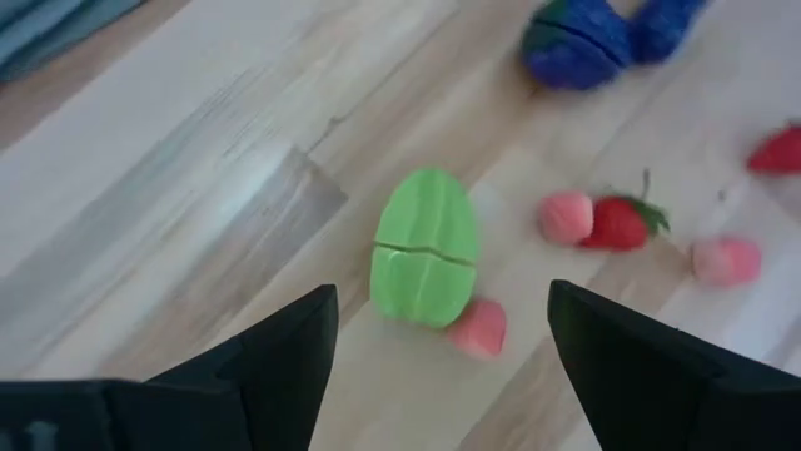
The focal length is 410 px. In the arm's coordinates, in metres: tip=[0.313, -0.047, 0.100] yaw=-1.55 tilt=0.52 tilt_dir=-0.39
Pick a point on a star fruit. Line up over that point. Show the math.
Star fruit: pixel (426, 248)
Spot straight below the gripper: (390, 293)
Offset right in the picture ≈ 0.014 m
Offset up in the picture ≈ 0.020 m
Picture right, in the arm's axes = (cos(yaw), sin(yaw)) = (cos(-1.55), sin(-1.55)) = (0.021, -1.000)
Picture up, in the arm's axes = (-sin(yaw), cos(yaw)) = (1.000, 0.021)
Move = offset right · picture right + offset up · picture up = 0.014 · (0.021, -1.000) + 0.020 · (1.000, 0.021) = (0.020, -0.014) m
Target = tip + move = (0.313, -0.047) + (0.020, -0.014) = (0.333, -0.061) m
Distance to move = √(0.020² + (-0.014)²) = 0.024 m
Lined up already (within 0.02 m)? 0.024 ≥ 0.02, so no
